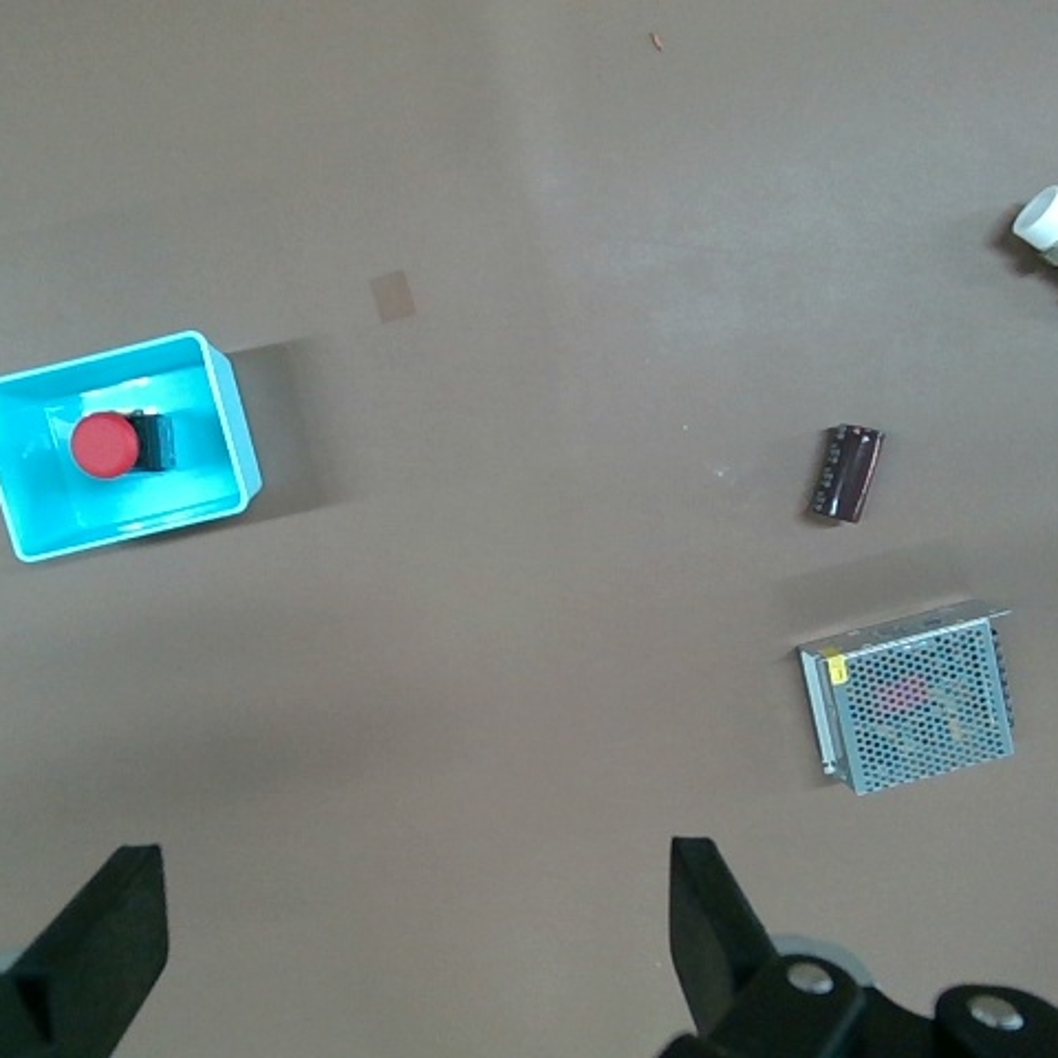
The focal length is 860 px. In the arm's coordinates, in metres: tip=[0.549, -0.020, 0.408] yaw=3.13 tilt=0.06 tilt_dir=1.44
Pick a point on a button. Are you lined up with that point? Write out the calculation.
Button: pixel (100, 444)
Spot straight below the gripper: (465, 542)
Gap right in the image ≈ -0.206 m
Gap up in the image ≈ 0.073 m
Image right, in the arm's axes = (cos(yaw), sin(yaw)) = (cos(3.13), sin(3.13)) = (-1.000, 0.012)
Image up, in the arm's axes = (-sin(yaw), cos(yaw)) = (-0.012, -1.000)
Move = gap right × image right + gap up × image up = -0.206 × (-1.000, 0.012) + 0.073 × (-0.012, -1.000) = (0.205, -0.075) m
New position = tip + move = (0.549, -0.020) + (0.205, -0.075) = (0.754, -0.095) m
Length of the move = √(0.205² + (-0.075)²) = 0.218 m
Lined up (within 0.02 m)? 0.218 ≥ 0.02, so no
